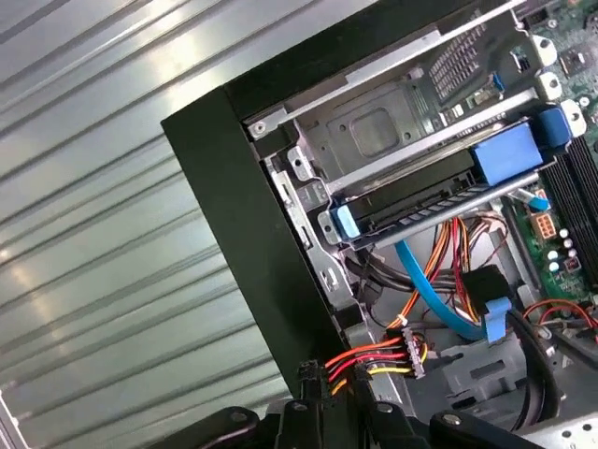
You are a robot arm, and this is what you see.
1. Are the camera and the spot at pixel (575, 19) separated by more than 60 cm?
no
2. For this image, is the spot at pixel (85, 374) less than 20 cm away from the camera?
no
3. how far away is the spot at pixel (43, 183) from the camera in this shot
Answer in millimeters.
The estimated depth of the spot at pixel (43, 183) from the camera is 377 mm.
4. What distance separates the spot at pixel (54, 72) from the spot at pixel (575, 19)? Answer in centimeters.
The segment joining the spot at pixel (54, 72) and the spot at pixel (575, 19) has a length of 46.7 cm.
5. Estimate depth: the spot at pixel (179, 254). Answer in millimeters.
Along the camera's viewing axis, the spot at pixel (179, 254) is 371 mm out.
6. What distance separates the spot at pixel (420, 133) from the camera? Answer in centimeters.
The spot at pixel (420, 133) appears at a camera distance of 32.7 cm.
